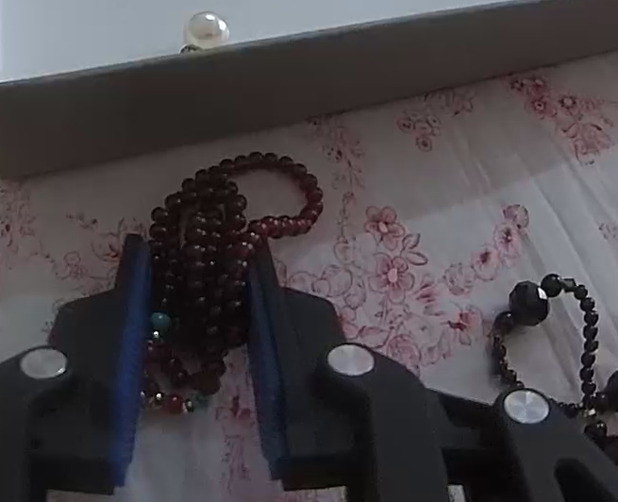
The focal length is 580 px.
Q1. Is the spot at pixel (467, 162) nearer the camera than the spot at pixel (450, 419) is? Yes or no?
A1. No.

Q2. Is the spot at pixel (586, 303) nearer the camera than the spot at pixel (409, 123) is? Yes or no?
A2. Yes.

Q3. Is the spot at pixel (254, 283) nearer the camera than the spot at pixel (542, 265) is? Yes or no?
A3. Yes.

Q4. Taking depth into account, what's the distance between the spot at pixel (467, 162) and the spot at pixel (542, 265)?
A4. 3.5 cm.

